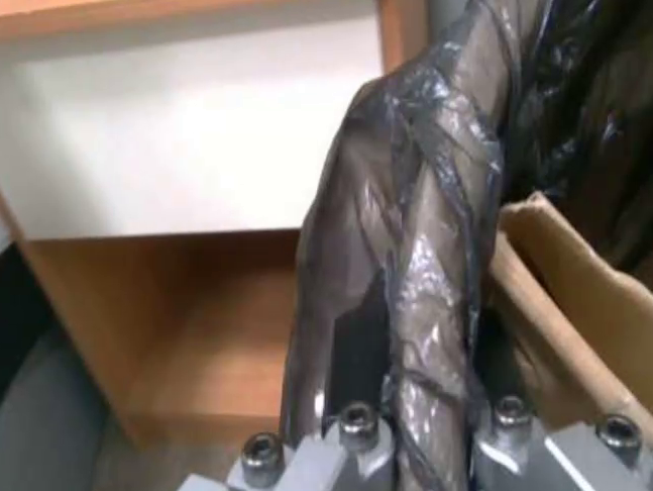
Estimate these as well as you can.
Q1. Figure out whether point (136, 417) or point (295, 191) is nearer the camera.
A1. Point (295, 191)

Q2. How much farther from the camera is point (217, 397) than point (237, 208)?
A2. 20.5 centimetres

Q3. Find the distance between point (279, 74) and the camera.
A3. 37.6 centimetres

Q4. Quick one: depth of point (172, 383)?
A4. 69.2 centimetres

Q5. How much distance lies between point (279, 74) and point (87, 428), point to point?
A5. 45.2 centimetres

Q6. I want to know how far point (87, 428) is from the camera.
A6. 62.9 centimetres

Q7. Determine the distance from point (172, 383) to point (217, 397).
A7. 7.4 centimetres

